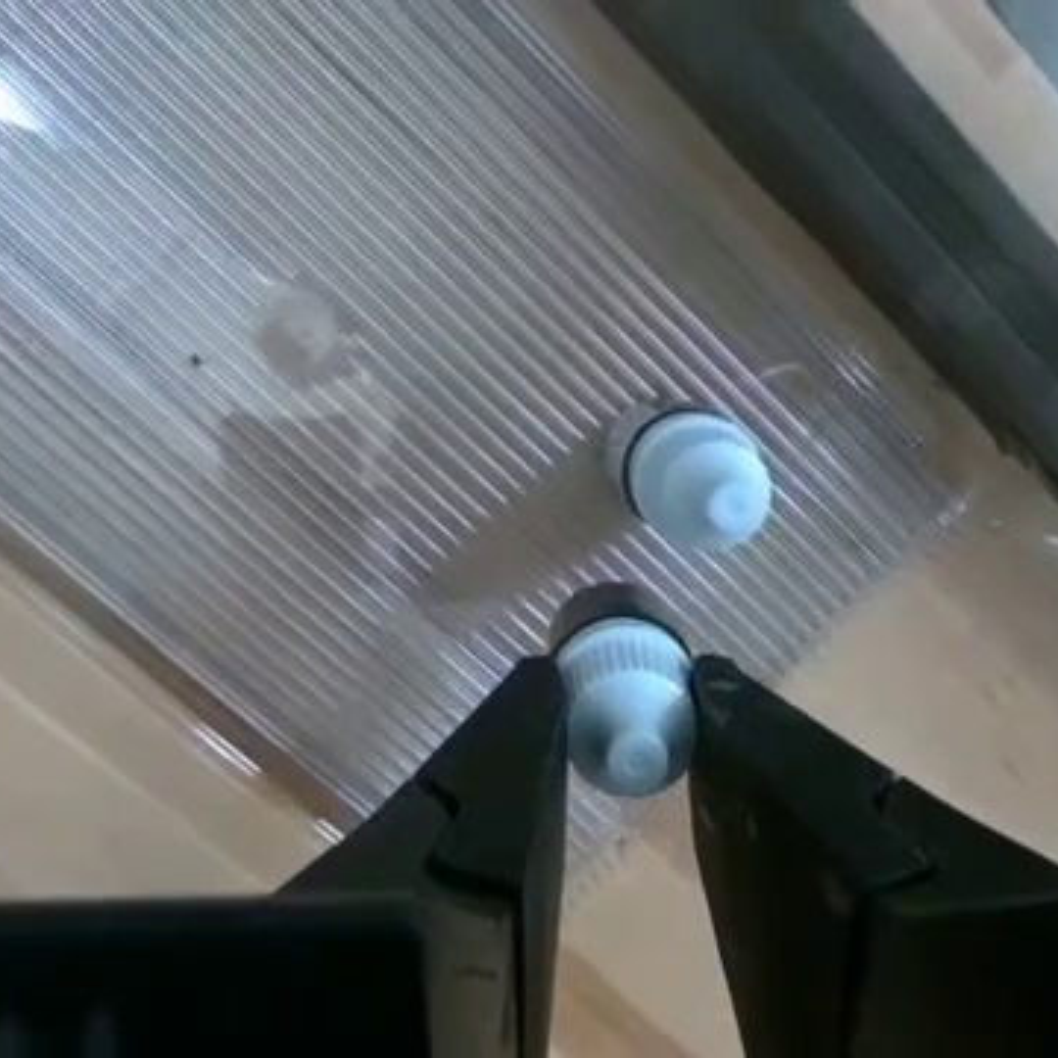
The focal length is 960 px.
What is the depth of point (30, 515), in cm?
16.1
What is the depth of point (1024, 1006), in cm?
4.3
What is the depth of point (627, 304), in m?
0.16
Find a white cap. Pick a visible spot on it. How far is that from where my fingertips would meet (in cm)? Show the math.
Where the fingertips would meet: at (625, 695), depth ≈ 10.9 cm
White cap: at (621, 659), depth ≈ 10.1 cm
Ahead = object depth − fingertip depth = 10.1 − 10.9 = -0.8 cm
Right of the fingertips ≈ -0.1 cm
Down from the fingertips ≈ -0.5 cm
Distance = √(ahead² + right² + down²) = √((-0.8)² + (-0.1)² + (-0.5)²) = 0.9 cm
